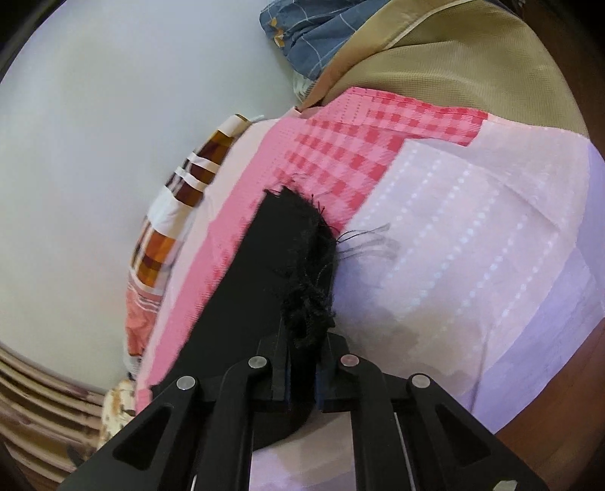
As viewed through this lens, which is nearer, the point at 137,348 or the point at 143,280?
the point at 143,280

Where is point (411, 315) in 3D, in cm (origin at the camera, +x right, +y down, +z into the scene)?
(5.9, 3.1, 11.2)

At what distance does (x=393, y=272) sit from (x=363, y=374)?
74 millimetres

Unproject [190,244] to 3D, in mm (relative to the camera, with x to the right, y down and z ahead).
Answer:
(-287, -33, 556)

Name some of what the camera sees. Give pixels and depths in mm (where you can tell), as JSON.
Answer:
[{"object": "sheet", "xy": [454, 246], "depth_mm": 105}, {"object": "pants", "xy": [303, 264]}]

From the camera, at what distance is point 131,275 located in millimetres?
660

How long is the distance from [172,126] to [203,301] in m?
0.62

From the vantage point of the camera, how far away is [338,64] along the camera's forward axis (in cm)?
31.0

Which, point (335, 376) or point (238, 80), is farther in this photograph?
point (238, 80)

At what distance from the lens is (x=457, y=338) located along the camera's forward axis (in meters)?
0.09

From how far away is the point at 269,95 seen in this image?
670mm

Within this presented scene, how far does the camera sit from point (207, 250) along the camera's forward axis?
417 millimetres

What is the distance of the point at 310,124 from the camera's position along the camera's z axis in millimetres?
279

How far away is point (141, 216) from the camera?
2.244 feet

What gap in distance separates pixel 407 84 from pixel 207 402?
15.48 inches

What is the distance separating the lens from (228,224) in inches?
14.59

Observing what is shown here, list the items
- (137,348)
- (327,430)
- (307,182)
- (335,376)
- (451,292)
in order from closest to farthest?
1. (335,376)
2. (451,292)
3. (327,430)
4. (307,182)
5. (137,348)

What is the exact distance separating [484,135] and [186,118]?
2.605 ft
